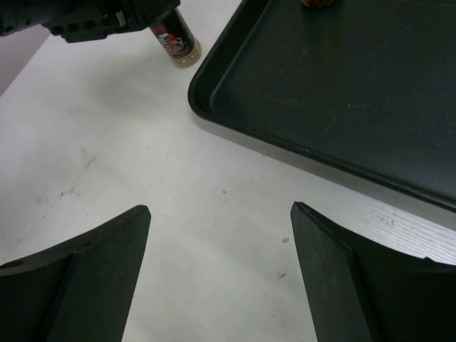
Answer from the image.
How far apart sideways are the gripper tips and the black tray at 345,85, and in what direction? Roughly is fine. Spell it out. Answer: right eleven centimetres
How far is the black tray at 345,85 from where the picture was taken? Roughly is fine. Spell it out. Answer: twenty-six centimetres
